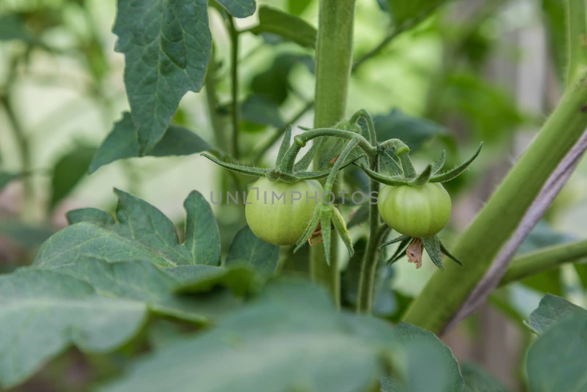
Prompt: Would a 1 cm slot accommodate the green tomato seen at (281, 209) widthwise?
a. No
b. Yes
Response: a

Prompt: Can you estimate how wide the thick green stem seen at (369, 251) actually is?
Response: 0.5 cm

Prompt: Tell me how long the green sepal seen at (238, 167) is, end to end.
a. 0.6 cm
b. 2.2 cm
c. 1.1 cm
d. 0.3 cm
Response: b

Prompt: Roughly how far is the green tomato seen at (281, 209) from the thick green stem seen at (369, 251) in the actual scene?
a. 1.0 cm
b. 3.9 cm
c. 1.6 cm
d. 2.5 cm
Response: b

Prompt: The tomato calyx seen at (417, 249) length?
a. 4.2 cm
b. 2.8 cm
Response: b

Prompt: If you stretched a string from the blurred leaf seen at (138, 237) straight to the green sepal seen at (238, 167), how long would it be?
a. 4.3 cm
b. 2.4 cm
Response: a

